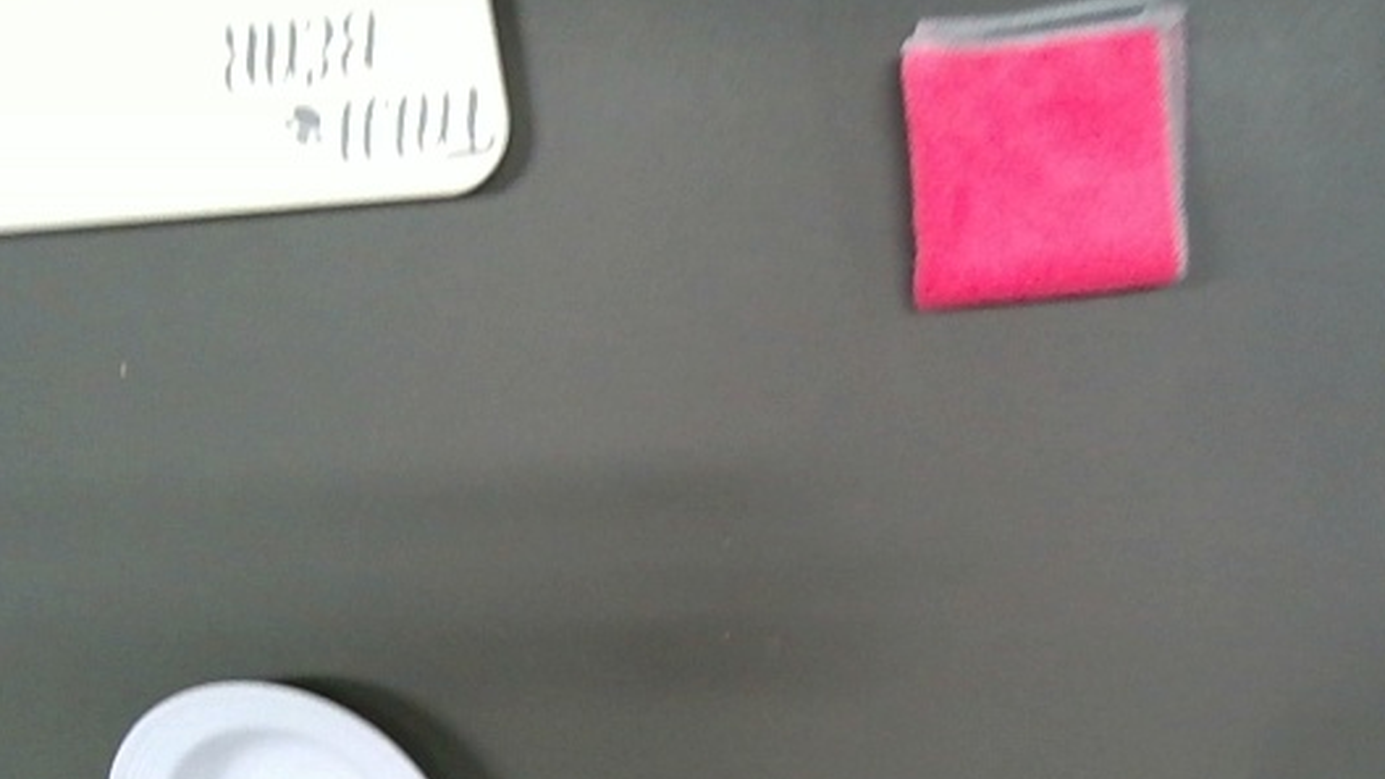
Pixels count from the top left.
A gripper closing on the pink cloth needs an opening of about 11.6cm.
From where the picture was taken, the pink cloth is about 43.6cm away.
